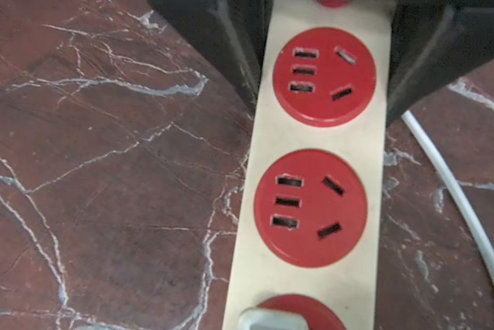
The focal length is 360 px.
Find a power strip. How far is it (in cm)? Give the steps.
Pixel: (264, 276)
Edge pixels: (238, 226), (378, 234)
Apparent size = √((378 - 238)² + (234 - 226)²) = 140 px
Actual size ≈ 4.4 cm
Depth = focal length × actual size / apparent size = 360 × 4.4 / 140 = 11.3 cm
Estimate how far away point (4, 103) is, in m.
0.17
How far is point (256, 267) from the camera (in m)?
0.11
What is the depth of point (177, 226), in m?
0.15
